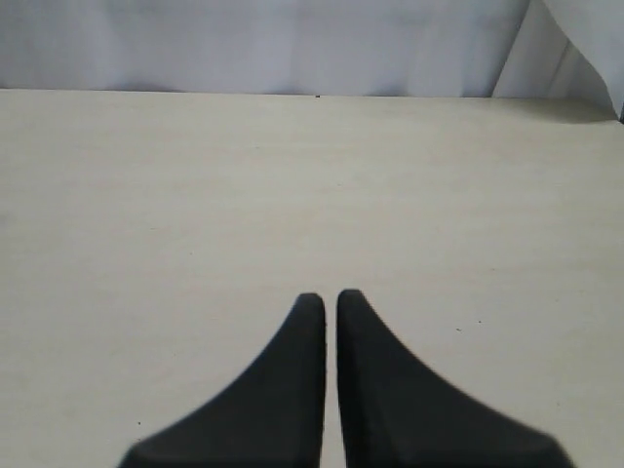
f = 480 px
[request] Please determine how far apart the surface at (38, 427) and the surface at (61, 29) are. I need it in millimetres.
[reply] roughly 519 millimetres
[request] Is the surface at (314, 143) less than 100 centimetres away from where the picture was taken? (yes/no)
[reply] yes
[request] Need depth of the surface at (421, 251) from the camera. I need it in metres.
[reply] roughly 0.437 metres
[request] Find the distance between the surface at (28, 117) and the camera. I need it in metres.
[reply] roughly 0.573 metres
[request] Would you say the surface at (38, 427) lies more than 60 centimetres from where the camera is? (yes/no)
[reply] no
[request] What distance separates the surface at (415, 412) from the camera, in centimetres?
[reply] roughly 6.4 centimetres
